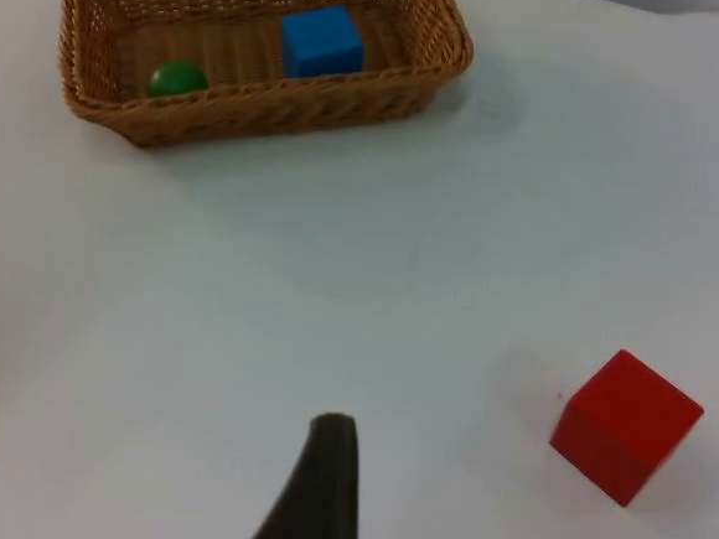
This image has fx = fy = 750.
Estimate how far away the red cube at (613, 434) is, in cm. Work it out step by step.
True size ≈ 6.5 cm
Edge pixels: (582, 472), (662, 377)
Size in pixels = √((662 − 582)² + (472 − 377)²) = 124 px
Depth = focal length × true size ÷ size in pixels = 750 × 6.5 ÷ 124 = 39.3 cm
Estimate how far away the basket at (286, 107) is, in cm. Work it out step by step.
True size ≈ 29.4 cm
Edge pixels: (59, 58), (464, 24)
Size in pixels = √((464 − 59)² + (58 − 24)²) = 406 px
Depth = focal length × true size ÷ size in pixels = 750 × 29.4 ÷ 406 = 54.3 cm
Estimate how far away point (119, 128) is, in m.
0.533
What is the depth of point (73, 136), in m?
0.582
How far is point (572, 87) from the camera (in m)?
0.617
